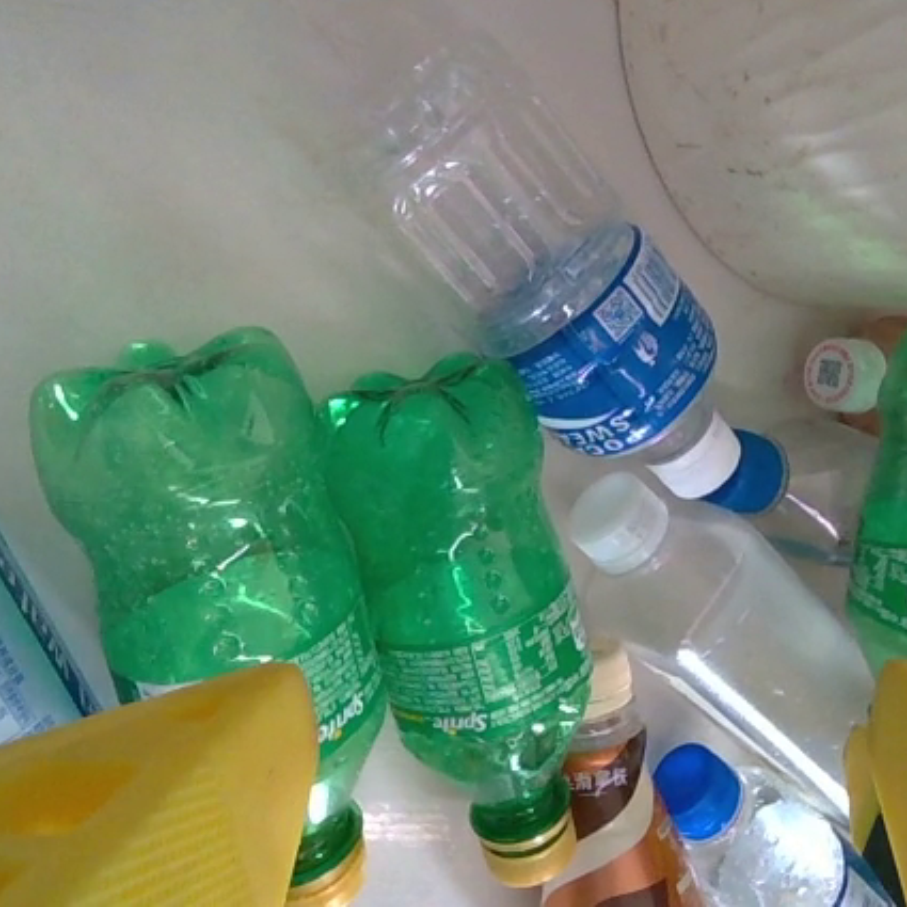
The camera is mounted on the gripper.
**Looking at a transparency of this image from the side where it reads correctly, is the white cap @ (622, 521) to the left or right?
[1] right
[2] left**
[1]

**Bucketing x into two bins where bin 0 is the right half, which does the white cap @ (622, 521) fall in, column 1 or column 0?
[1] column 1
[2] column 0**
[2]

